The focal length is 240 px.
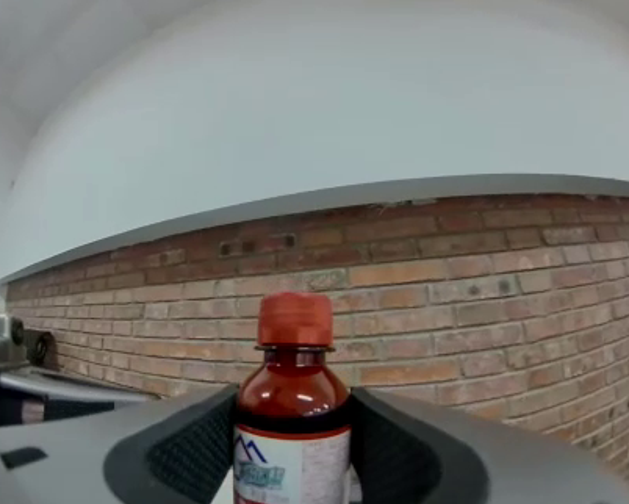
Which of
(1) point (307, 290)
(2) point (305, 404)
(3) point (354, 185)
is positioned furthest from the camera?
(1) point (307, 290)

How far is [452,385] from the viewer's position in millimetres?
458

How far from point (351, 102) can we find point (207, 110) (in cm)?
42.6

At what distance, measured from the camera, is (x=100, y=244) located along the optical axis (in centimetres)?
64.6

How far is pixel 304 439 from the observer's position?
6.5cm

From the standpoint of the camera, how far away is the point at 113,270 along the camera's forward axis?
74.3 cm

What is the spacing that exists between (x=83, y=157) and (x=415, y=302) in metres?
1.359

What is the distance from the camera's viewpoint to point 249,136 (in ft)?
1.876

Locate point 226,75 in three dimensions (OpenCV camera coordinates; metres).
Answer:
(-0.280, -0.594, 0.666)

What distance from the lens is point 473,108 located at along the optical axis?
0.500 meters

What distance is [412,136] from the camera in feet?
1.643

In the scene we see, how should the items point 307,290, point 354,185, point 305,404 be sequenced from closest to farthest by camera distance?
point 305,404
point 354,185
point 307,290

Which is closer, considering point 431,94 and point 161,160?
point 431,94

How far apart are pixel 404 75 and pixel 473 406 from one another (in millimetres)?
848

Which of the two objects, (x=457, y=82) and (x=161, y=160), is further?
(x=161, y=160)

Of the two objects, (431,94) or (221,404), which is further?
(431,94)

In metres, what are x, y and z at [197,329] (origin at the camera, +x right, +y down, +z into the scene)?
(-0.335, 0.221, 0.608)

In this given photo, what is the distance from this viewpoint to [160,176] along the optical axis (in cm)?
59.6

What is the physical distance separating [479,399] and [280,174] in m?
0.699

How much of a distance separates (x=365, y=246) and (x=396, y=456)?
1.822 feet

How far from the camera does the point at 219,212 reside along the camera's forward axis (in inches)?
21.86

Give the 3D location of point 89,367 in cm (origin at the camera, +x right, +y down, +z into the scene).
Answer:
(-90.5, 45.1, 64.7)

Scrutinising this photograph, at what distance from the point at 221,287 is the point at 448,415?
25.69 inches
